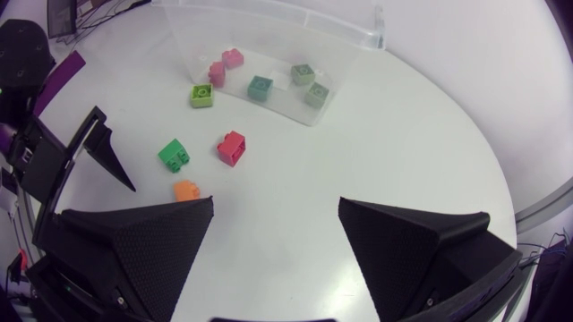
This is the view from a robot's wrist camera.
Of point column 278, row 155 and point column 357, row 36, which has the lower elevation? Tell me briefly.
Of point column 278, row 155 and point column 357, row 36, point column 278, row 155 is lower.
